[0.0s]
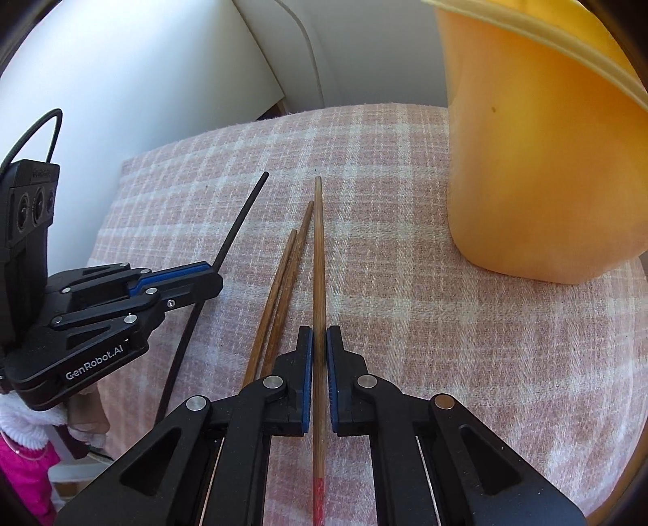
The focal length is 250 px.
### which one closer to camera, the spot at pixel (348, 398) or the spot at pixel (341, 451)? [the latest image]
spot at pixel (348, 398)

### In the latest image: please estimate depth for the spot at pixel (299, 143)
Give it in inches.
7.4

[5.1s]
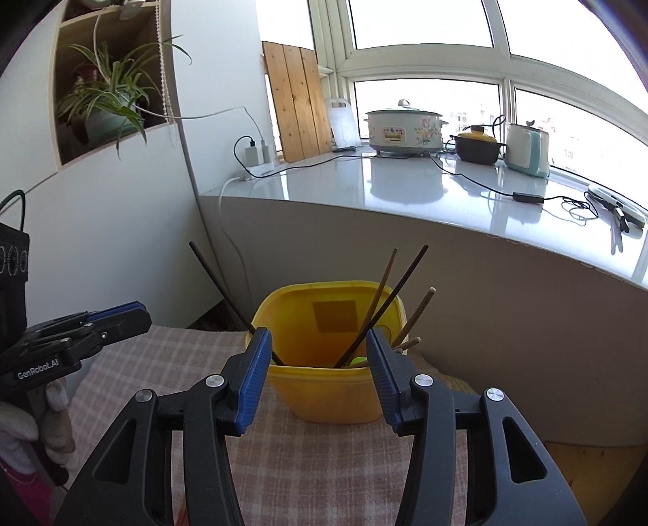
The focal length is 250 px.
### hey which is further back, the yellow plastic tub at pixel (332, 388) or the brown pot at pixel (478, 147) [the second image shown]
brown pot

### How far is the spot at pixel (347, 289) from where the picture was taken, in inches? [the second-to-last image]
5.5

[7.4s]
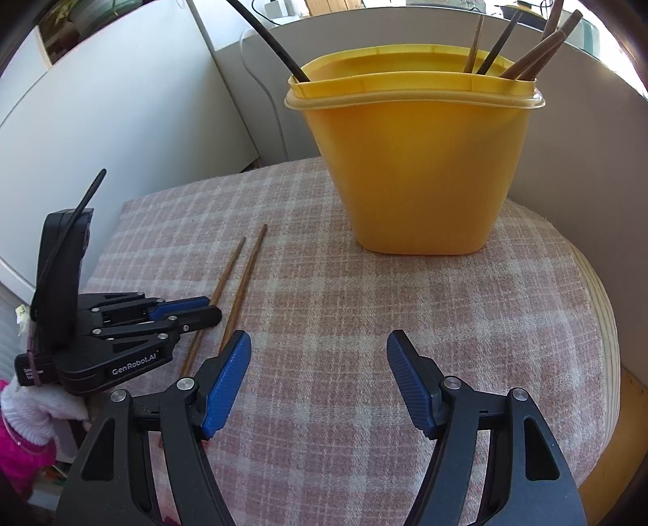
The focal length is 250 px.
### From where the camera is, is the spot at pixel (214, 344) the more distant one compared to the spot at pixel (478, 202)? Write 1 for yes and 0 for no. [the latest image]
1

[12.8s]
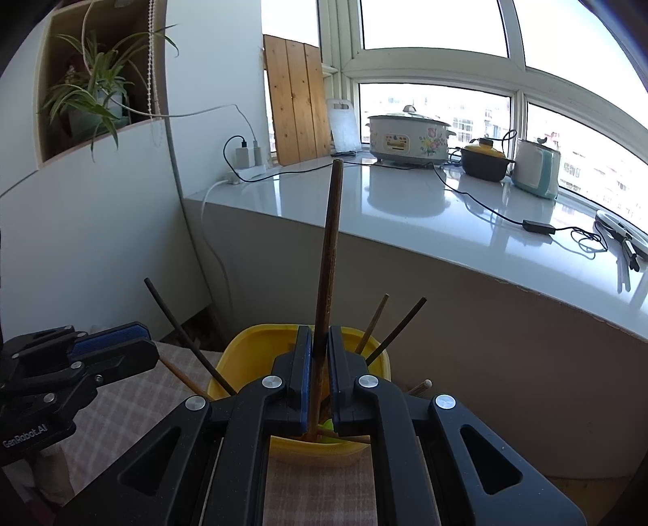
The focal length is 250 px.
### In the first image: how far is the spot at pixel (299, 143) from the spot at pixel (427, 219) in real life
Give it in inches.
4.8

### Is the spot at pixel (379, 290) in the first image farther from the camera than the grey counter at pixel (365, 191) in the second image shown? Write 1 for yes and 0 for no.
0

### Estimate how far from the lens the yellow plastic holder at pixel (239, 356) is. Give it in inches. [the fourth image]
8.4

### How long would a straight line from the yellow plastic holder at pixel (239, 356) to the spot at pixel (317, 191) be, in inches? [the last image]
12.6

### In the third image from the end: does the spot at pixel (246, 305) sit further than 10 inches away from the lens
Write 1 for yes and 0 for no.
1

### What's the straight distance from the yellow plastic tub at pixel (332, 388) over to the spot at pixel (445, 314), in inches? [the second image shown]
8.0

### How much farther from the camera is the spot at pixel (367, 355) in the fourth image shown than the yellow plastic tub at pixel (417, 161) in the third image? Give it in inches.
3.8

